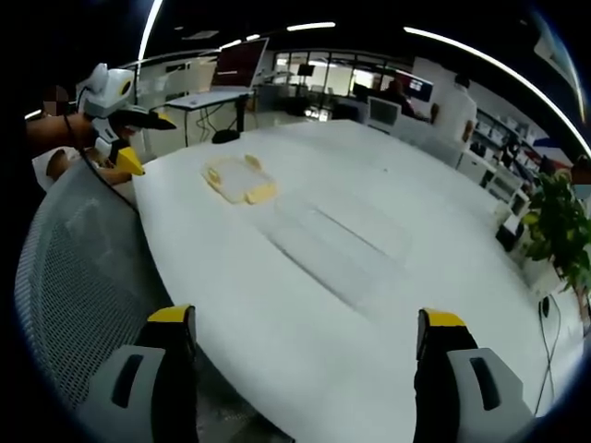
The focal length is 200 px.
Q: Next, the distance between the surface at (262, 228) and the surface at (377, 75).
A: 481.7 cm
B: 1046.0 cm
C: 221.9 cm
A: A: 481.7 cm
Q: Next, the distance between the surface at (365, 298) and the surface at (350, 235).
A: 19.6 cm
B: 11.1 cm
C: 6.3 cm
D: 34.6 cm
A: B: 11.1 cm
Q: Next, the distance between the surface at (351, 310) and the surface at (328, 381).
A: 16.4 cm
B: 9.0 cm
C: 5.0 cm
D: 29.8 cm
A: B: 9.0 cm
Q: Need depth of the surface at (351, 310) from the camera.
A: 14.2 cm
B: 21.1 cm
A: B: 21.1 cm
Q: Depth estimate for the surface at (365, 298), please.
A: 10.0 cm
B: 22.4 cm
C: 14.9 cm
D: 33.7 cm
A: B: 22.4 cm
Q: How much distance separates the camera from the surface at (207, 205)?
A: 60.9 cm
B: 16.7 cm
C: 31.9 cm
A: C: 31.9 cm
